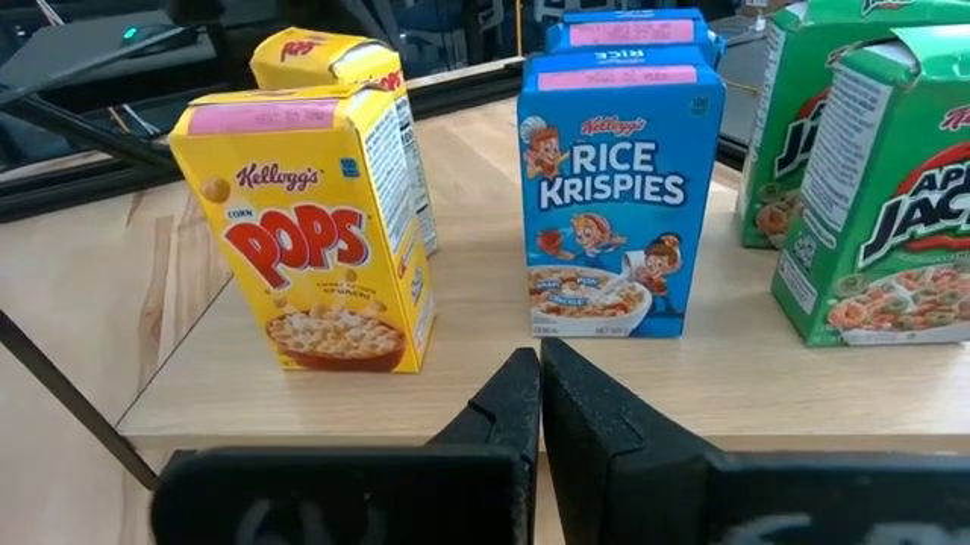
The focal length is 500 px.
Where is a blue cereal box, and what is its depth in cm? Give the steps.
Pixel: (638, 28)
Edges: (556, 25), (720, 39)
Size in the image = √((720 - 556)² + (39 - 25)²) = 165 px
Real size ≈ 7.0 cm
Depth = focal length × real size / size in the image = 500 × 7.0 / 165 = 21.2 cm
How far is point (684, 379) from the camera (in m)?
0.223
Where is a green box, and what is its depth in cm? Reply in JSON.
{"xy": [870, 285], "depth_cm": 20.5}
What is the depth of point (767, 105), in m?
0.236
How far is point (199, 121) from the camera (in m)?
0.173
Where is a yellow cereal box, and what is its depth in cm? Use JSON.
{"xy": [288, 153], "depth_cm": 17.6}
